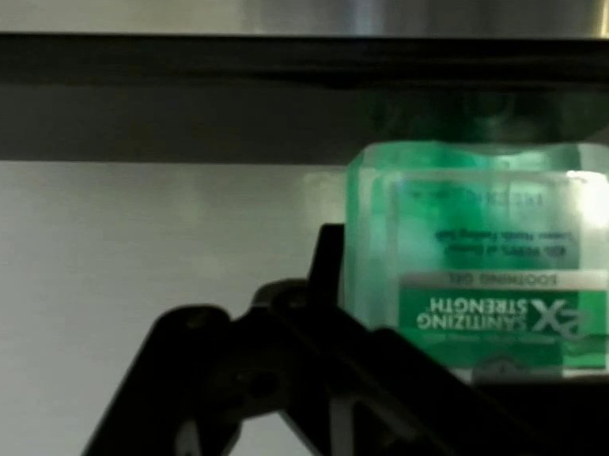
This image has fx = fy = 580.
**Is the green label at (x=520, y=318) too wide to be grasped by fingers that can open only to 4 cm?
(a) No
(b) Yes**
(a) No

**the spot where the bottle at (x=495, y=257) is: what camera-relative move (left/right, up/down, forward/back) gets the green label at (x=520, y=318) there? Use centimetres.**
0.5 cm to the left, then 1.3 cm up, then 0.4 cm forward

